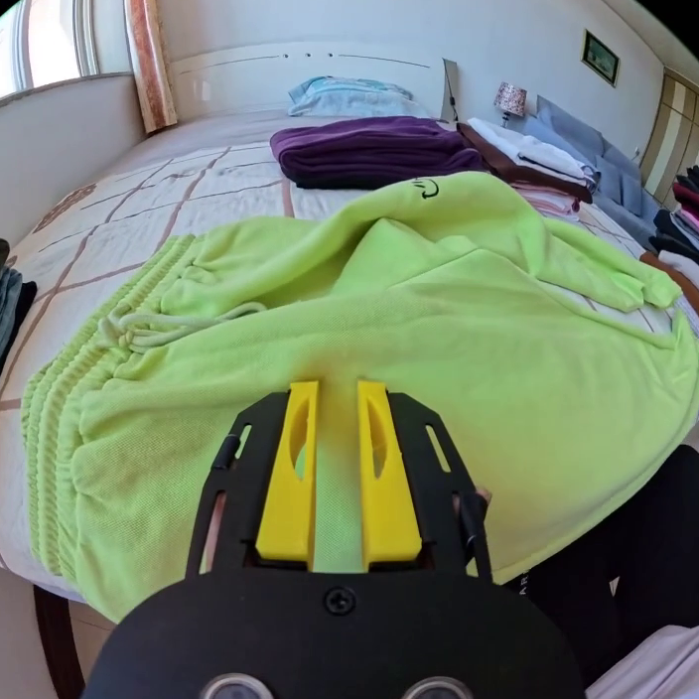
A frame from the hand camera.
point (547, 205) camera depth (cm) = 57
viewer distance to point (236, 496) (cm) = 7
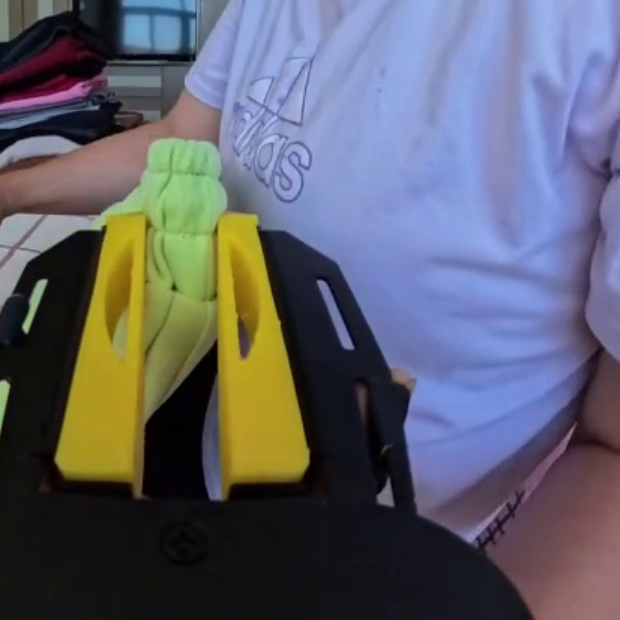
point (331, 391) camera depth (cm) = 8
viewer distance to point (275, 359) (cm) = 9
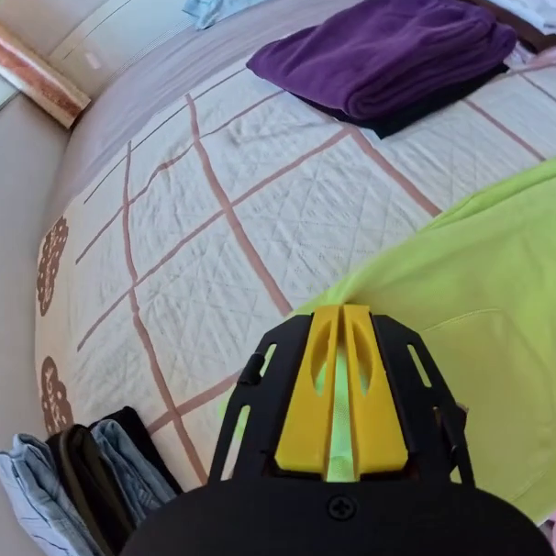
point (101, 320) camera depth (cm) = 40
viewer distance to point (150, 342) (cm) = 34
